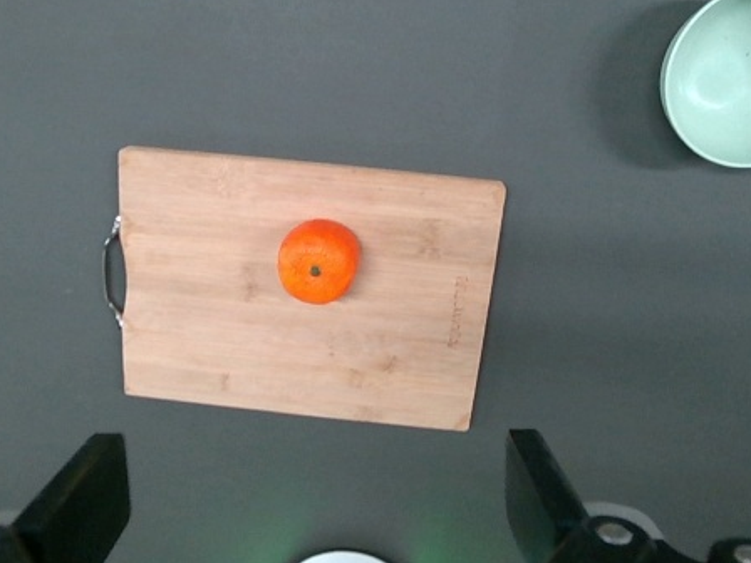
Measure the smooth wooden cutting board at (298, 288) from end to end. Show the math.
Real span ≈ 32.8 cm
Edge pixels: (126, 271), (488, 307)
Span in pixels = √((488 − 126)² + (307 − 271)²) = 364 px
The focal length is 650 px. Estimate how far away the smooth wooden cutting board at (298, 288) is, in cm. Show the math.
Depth = focal length × real span / span in pixels = 650 × 32.8 / 364 = 58.6 cm
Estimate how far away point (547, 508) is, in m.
0.117
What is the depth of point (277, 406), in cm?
61.8
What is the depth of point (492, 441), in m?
0.627
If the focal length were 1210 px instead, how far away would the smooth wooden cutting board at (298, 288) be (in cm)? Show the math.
Depth = focal length × real span / span in pixels = 1210 × 32.8 / 364 = 109.0 cm
